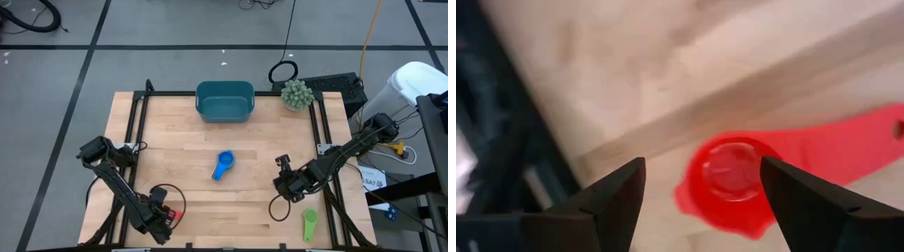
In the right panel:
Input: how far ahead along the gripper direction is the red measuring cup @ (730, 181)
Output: Ignoring sideways offset, the red measuring cup @ (730, 181) is ahead of the fingertips along the approach axis by 0.035m.
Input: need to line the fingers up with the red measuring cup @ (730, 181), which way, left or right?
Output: In the photo, the red measuring cup @ (730, 181) is found to the right of the gripper.
